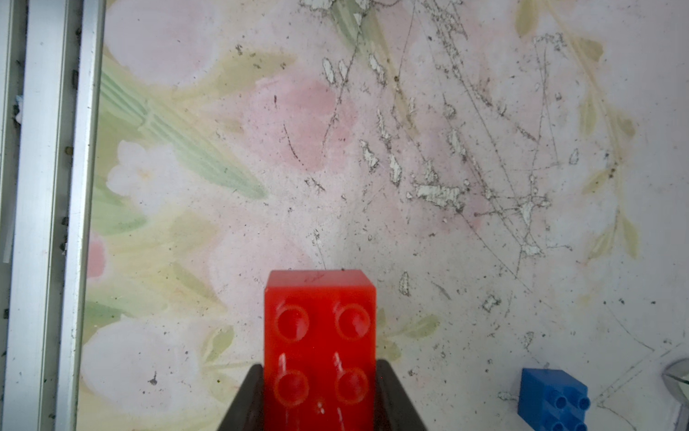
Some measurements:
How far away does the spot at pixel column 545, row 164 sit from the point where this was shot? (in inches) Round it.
9 inches

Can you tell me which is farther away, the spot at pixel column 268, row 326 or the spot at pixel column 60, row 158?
the spot at pixel column 60, row 158

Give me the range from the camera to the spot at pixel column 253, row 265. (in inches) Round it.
8 inches

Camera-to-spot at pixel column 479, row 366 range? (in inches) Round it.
9 inches

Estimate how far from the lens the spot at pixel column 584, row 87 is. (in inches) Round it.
9 inches

